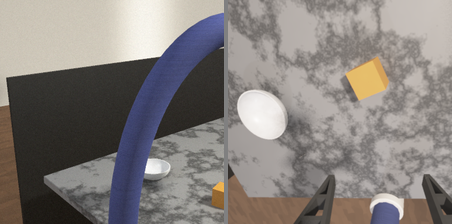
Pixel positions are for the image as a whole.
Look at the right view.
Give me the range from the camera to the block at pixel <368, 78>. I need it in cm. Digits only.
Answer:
32.3
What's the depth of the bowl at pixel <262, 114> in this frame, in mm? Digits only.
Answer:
511
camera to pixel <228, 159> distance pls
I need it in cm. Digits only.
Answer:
64.6
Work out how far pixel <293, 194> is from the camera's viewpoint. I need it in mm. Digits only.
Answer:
615
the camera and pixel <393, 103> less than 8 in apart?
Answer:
nope
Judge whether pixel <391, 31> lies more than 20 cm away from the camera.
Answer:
yep
